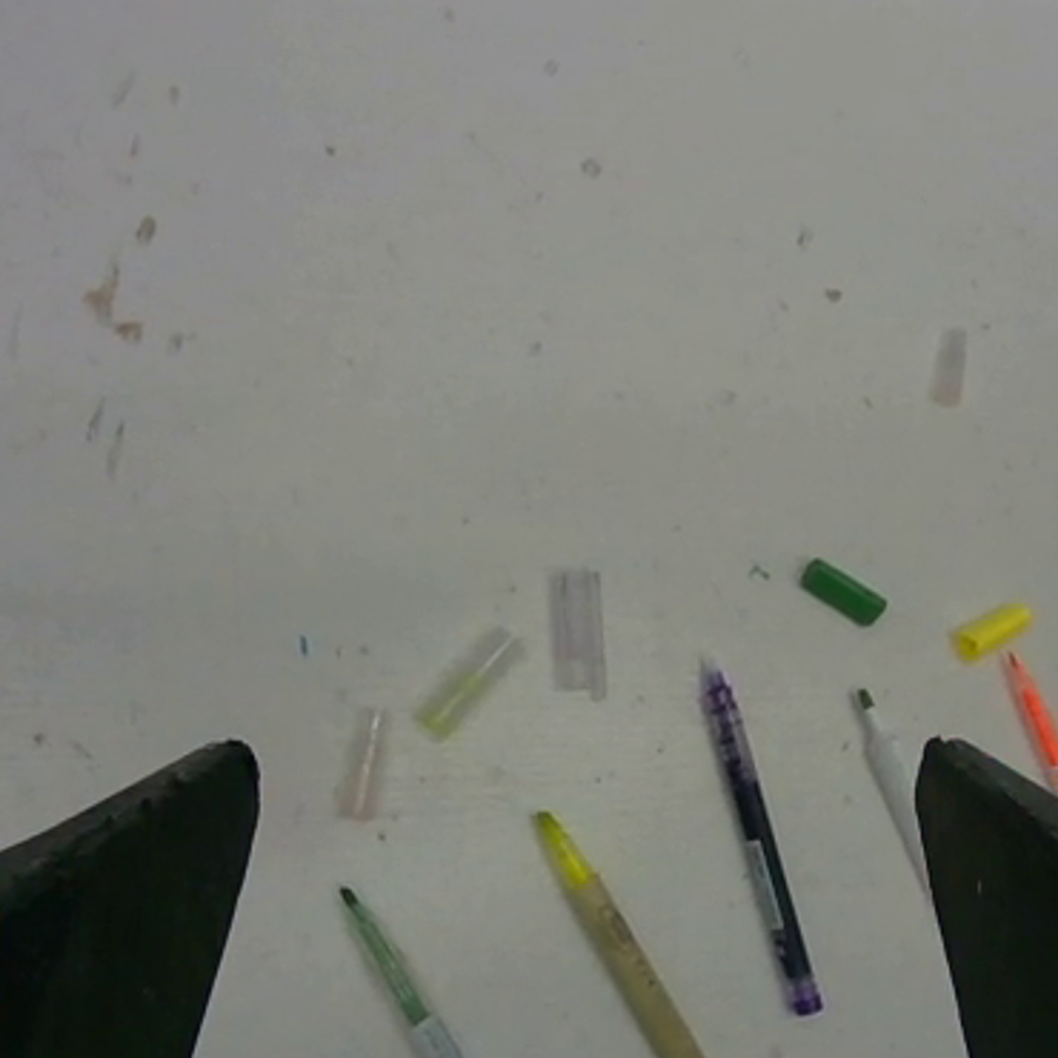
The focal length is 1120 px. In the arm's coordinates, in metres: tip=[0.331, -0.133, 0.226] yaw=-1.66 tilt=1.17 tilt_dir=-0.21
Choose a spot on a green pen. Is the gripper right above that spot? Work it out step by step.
Green pen: at (438, 1053)
Spot straight below the gripper: (431, 858)
Error right in the image ≈ 0.006 m
Error up in the image ≈ -0.056 m
Image right, in the arm's axes = (cos(yaw), sin(yaw)) = (cos(-1.66), sin(-1.66)) = (-0.089, -0.996)
Image up, in the arm's axes = (-sin(yaw), cos(yaw)) = (0.996, -0.089)
Move = error right × image right + error up × image up = 0.006 × (-0.089, -0.996) + (-0.056) × (0.996, -0.089) = (-0.056, -0.001) m
Goal = tip + move = (0.331, -0.133) + (-0.056, -0.001) = (0.275, -0.134) m
Distance to move = √((-0.056)² + (-0.001)²) = 0.056 m
Lined up (within 0.02 m)? 0.056 ≥ 0.02, so no
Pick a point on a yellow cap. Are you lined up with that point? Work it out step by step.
Yellow cap: at (985, 633)
Spot straight below the gripper: (431, 858)
Error right in the image ≈ 0.200 m
Error up in the image ≈ 0.086 m
Image right, in the arm's axes = (cos(yaw), sin(yaw)) = (cos(-1.66), sin(-1.66)) = (-0.089, -0.996)
Image up, in the arm's axes = (-sin(yaw), cos(yaw)) = (0.996, -0.089)
Move = error right × image right + error up × image up = 0.200 × (-0.089, -0.996) + 0.086 × (0.996, -0.089) = (0.068, -0.207) m
Goal = tip + move = (0.331, -0.133) + (0.068, -0.207) = (0.399, -0.340) m
Distance to move = √(0.068² + (-0.207)²) = 0.218 m
Lined up (within 0.02 m)? 0.218 ≥ 0.02, so no
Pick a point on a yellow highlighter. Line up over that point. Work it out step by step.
Yellow highlighter: at (656, 1013)
Spot straight below the gripper: (431, 858)
Error right in the image ≈ 0.071 m
Error up in the image ≈ -0.046 m
Image right, in the arm's axes = (cos(yaw), sin(yaw)) = (cos(-1.66), sin(-1.66)) = (-0.089, -0.996)
Image up, in the arm's axes = (-sin(yaw), cos(yaw)) = (0.996, -0.089)
Move = error right × image right + error up × image up = 0.071 × (-0.089, -0.996) + (-0.046) × (0.996, -0.089) = (-0.052, -0.067) m
Goal = tip + move = (0.331, -0.133) + (-0.052, -0.067) = (0.279, -0.200) m
Distance to move = √((-0.052)² + (-0.067)²) = 0.085 m
Lined up before moving (within 0.02 m)? 0.085 ≥ 0.02, so no
